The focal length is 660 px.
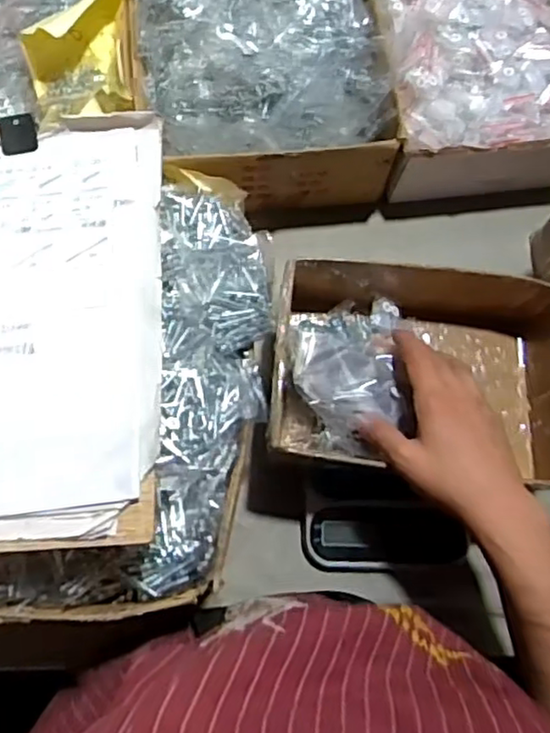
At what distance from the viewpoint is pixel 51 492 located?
44.0 centimetres

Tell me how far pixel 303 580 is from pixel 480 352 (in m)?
0.262

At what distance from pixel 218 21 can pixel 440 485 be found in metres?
0.475

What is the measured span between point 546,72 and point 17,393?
1.839ft

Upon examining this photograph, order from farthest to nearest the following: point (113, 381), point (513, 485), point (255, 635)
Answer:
point (513, 485) > point (113, 381) > point (255, 635)

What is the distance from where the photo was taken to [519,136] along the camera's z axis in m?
0.620

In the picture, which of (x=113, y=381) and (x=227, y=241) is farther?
(x=227, y=241)

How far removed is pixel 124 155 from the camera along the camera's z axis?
500 millimetres

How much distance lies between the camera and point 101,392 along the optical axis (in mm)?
452

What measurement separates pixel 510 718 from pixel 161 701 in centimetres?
15.7

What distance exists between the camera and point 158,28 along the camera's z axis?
0.610m

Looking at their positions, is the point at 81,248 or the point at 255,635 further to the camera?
the point at 81,248

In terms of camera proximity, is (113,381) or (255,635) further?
(113,381)

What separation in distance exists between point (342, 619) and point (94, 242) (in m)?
0.301

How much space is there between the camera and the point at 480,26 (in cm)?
59.9

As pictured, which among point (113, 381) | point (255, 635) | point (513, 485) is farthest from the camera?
point (513, 485)

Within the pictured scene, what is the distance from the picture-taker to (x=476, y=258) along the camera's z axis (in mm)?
708

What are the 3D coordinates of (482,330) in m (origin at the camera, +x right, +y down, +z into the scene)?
(0.197, -0.042, 0.637)

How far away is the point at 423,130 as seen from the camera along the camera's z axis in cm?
61.1

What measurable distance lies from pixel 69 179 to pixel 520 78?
1.443ft

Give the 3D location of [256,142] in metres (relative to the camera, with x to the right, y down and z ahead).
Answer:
(-0.019, -0.225, 0.616)

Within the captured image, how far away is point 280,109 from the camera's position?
61.9 cm

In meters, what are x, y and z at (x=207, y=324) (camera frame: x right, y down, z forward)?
(-0.054, -0.039, 0.518)
